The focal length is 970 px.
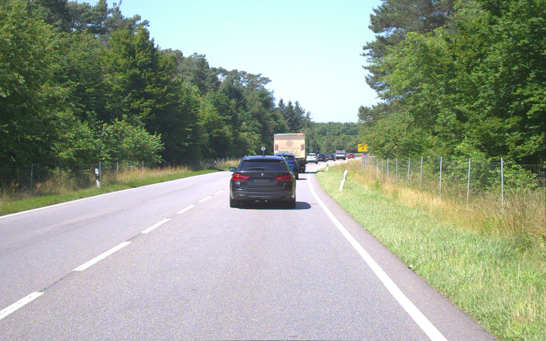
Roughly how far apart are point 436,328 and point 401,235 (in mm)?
8638

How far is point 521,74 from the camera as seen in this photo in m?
37.4

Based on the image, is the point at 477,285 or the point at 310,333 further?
the point at 477,285

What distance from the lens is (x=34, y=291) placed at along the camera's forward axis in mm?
10680

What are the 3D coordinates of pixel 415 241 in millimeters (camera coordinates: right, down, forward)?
(2313, 1192, 15593)

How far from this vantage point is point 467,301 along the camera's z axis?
998 cm

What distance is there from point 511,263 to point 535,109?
88.8 ft

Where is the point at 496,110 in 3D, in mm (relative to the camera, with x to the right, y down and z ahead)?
(10532, -2623, 45652)

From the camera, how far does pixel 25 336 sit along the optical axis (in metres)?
8.14

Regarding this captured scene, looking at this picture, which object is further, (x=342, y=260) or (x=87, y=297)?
(x=342, y=260)

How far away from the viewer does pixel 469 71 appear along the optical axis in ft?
131

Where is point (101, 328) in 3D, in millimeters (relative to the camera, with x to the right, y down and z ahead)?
(-1476, 1395, 8491)

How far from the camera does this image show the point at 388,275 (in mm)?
12409

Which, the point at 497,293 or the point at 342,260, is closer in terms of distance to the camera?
the point at 497,293

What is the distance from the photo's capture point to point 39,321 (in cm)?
870

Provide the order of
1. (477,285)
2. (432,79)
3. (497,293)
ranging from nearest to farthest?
1. (497,293)
2. (477,285)
3. (432,79)

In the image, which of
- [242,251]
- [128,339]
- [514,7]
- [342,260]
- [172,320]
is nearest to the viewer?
[128,339]

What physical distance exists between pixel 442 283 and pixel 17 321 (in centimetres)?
498

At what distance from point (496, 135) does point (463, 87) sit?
14.4ft

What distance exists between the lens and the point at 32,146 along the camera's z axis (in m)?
50.1

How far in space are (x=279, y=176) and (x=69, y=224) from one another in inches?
280

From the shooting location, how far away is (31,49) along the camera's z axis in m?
48.2

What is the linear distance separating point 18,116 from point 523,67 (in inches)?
839
